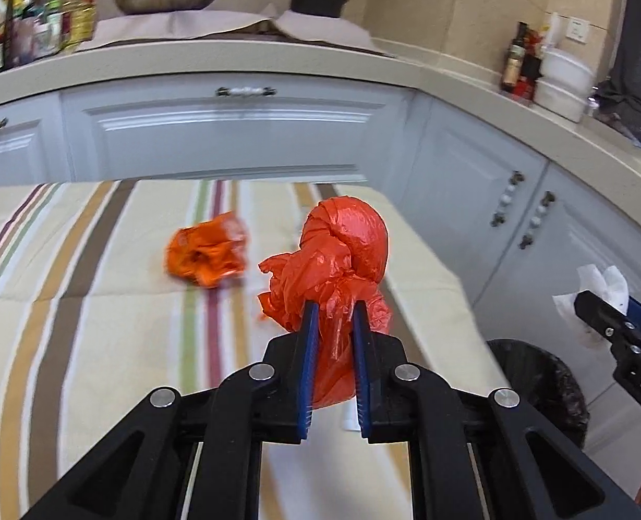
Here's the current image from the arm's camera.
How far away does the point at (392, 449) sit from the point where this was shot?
18.5 centimeters
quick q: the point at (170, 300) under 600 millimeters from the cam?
yes
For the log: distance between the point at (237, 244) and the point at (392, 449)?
19.4 centimeters
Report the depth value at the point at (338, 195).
44.0 centimeters
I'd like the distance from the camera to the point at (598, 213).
35.7 centimeters
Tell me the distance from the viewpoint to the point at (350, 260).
13.4 centimeters
